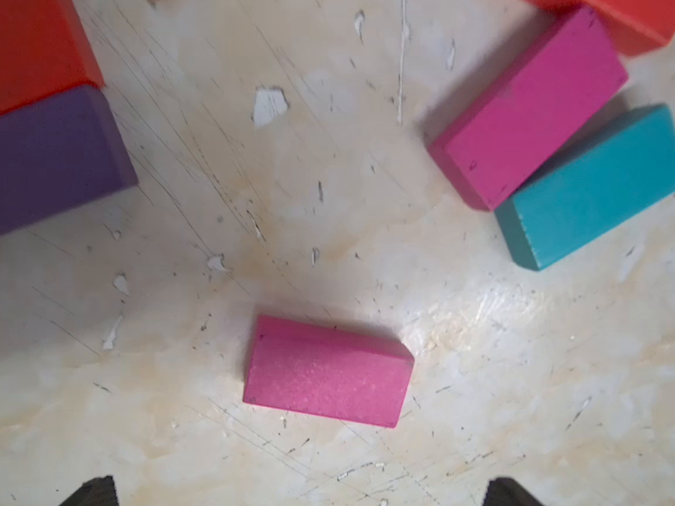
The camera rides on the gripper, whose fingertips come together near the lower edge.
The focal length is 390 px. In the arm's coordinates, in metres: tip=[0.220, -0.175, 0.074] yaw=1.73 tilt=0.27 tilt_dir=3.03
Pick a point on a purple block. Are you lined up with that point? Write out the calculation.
Purple block: at (19, 168)
Going straight down, the gripper lands at: (284, 396)
Gap right in the picture ≈ -0.081 m
Gap up in the picture ≈ 0.076 m
Picture right, in the arm's axes = (cos(yaw), sin(yaw)) = (cos(1.73), sin(1.73)) = (-0.159, 0.987)
Picture up, in the arm's axes = (-sin(yaw), cos(yaw)) = (-0.987, -0.159)
Move = gap right × picture right + gap up × picture up = -0.081 × (-0.159, 0.987) + 0.076 × (-0.987, -0.159) = (-0.062, -0.092) m
Goal = tip + move = (0.220, -0.175) + (-0.062, -0.092) = (0.158, -0.267) m
Distance to move = √((-0.062)² + (-0.092)²) = 0.111 m
Lined up (within 0.02 m)? 0.111 ≥ 0.02, so no
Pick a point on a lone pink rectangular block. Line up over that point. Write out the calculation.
Lone pink rectangular block: at (327, 373)
Going straight down, the gripper lands at: (284, 396)
Gap right in the picture ≈ 0.015 m
Gap up in the picture ≈ 0.008 m
Picture right, in the arm's axes = (cos(yaw), sin(yaw)) = (cos(1.73), sin(1.73)) = (-0.159, 0.987)
Picture up, in the arm's axes = (-sin(yaw), cos(yaw)) = (-0.987, -0.159)
Move = gap right × picture right + gap up × picture up = 0.015 × (-0.159, 0.987) + 0.008 × (-0.987, -0.159) = (-0.010, 0.014) m
Goal = tip + move = (0.220, -0.175) + (-0.010, 0.014) = (0.210, -0.161) m
Distance to move = √((-0.010)² + 0.014²) = 0.017 m
Already lined up (within 0.02 m)? 0.017 < 0.02, so yes
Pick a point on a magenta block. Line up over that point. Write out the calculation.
Magenta block: at (528, 121)
Going straight down, the gripper lands at: (284, 396)
Gap right in the picture ≈ 0.082 m
Gap up in the picture ≈ 0.090 m
Picture right, in the arm's axes = (cos(yaw), sin(yaw)) = (cos(1.73), sin(1.73)) = (-0.159, 0.987)
Picture up, in the arm's axes = (-sin(yaw), cos(yaw)) = (-0.987, -0.159)
Move = gap right × picture right + gap up × picture up = 0.082 × (-0.159, 0.987) + 0.090 × (-0.987, -0.159) = (-0.102, 0.067) m
Goal = tip + move = (0.220, -0.175) + (-0.102, 0.067) = (0.118, -0.108) m
Distance to move = √((-0.102)² + 0.067²) = 0.122 m
Already lined up (within 0.02 m)? 0.122 ≥ 0.02, so no
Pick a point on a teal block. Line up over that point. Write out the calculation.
Teal block: at (593, 188)
Going straight down, the gripper lands at: (284, 396)
Gap right in the picture ≈ 0.109 m
Gap up in the picture ≈ 0.070 m
Picture right, in the arm's axes = (cos(yaw), sin(yaw)) = (cos(1.73), sin(1.73)) = (-0.159, 0.987)
Picture up, in the arm's axes = (-sin(yaw), cos(yaw)) = (-0.987, -0.159)
Move = gap right × picture right + gap up × picture up = 0.109 × (-0.159, 0.987) + 0.070 × (-0.987, -0.159) = (-0.086, 0.096) m
Goal = tip + move = (0.220, -0.175) + (-0.086, 0.096) = (0.134, -0.079) m
Distance to move = √((-0.086)² + 0.096²) = 0.129 m
Already lined up (within 0.02 m)? 0.129 ≥ 0.02, so no
